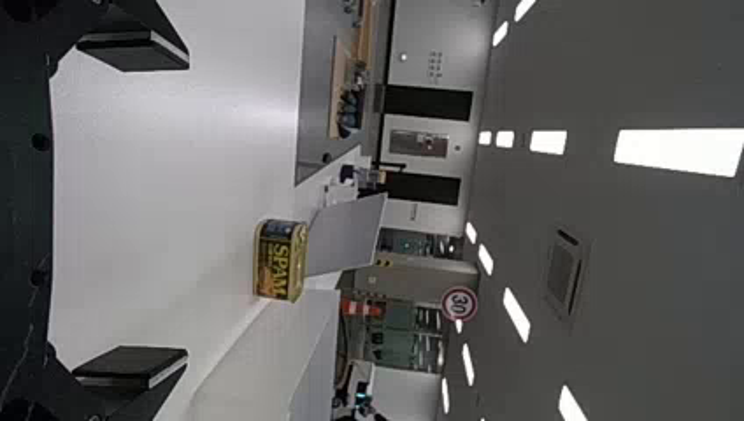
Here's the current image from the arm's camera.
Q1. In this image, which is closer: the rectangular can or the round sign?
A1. The rectangular can is closer.

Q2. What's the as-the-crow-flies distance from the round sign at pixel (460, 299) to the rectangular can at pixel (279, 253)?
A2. About 4.7 m, straight-line.

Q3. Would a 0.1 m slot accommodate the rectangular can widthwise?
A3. yes

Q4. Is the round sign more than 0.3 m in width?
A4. yes

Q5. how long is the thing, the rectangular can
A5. It's about 0.1 m long.

